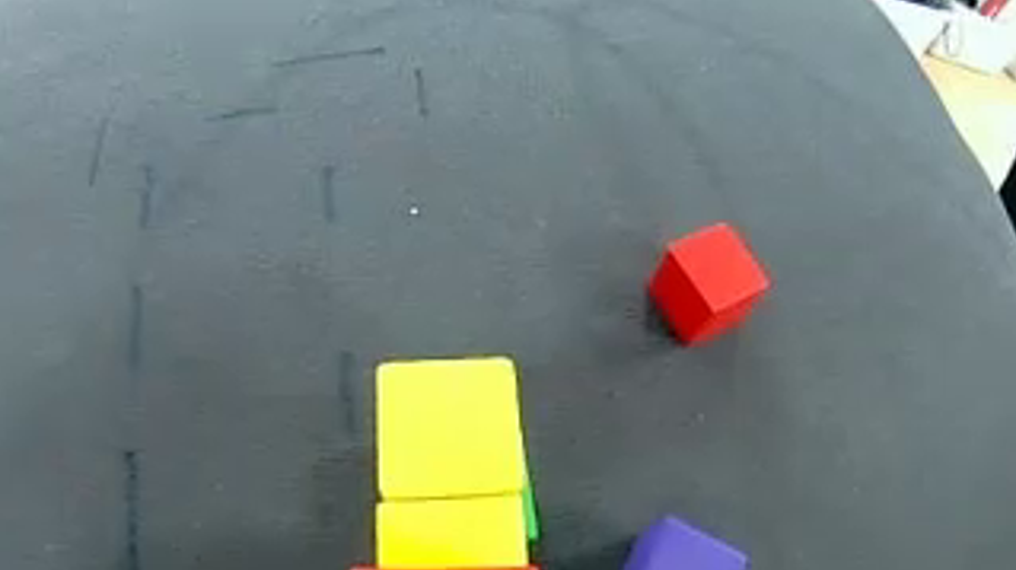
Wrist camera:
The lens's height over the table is 22.7 centimeters.
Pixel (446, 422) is 9.0 centimeters above the table.
